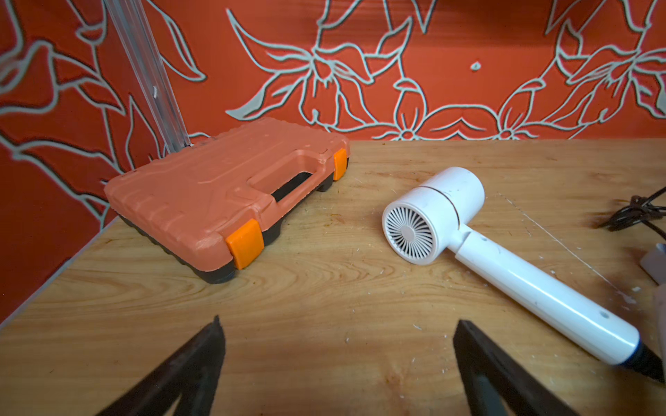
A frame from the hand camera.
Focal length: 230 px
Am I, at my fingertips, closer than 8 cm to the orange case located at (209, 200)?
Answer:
no
